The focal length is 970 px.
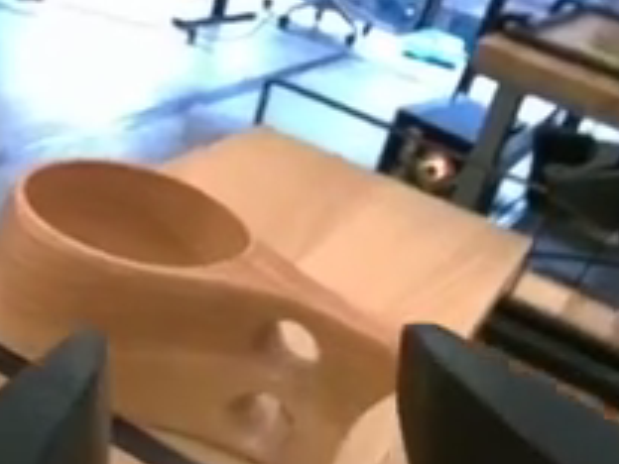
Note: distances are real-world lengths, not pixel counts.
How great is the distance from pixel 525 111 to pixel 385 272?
5.977ft

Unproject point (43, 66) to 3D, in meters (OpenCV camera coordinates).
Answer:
(-1.021, -0.632, 3.566)

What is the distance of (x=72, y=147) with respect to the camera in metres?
3.009

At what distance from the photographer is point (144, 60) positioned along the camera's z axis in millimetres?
3954

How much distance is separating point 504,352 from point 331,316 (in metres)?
0.532

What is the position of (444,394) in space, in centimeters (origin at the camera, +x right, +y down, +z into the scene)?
(1.2, 1.5, 9.4)

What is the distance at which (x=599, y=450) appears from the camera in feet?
0.256

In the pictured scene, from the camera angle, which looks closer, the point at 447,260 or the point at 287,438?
the point at 287,438

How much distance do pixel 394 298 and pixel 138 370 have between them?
0.653 feet

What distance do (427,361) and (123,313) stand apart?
8.44 inches

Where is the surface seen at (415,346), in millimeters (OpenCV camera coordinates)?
(11, 12, 108)

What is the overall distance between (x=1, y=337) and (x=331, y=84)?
4199mm

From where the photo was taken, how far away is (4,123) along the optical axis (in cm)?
298.6

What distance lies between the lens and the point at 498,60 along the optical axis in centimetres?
202.2

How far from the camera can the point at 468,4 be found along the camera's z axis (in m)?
4.562

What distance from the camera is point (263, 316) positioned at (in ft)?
1.041

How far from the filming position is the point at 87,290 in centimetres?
30.0

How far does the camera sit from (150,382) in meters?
0.316

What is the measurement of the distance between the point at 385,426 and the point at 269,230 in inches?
6.13
